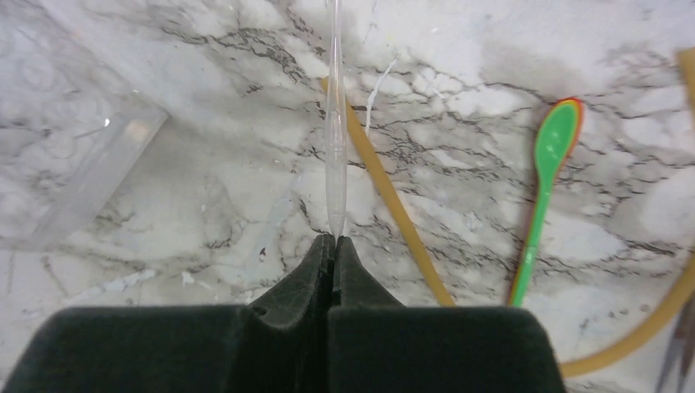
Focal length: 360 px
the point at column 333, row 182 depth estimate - 0.183 metres
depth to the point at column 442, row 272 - 0.198 metres
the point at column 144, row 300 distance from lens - 0.201 metres
